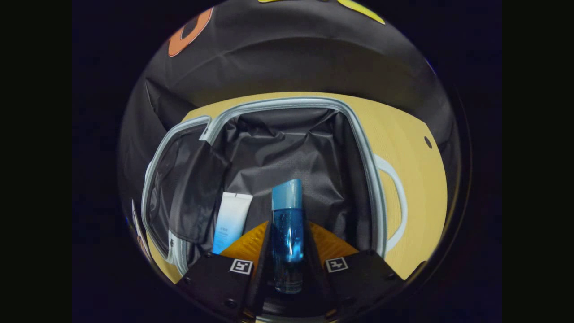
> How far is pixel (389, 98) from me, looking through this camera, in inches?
13.1 in.
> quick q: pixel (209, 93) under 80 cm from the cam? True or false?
True.
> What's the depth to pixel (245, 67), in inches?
13.1 in.
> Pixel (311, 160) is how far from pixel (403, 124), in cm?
31.7 cm.
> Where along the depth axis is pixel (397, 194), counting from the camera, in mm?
182 mm.
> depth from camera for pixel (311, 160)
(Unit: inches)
8.4 in.
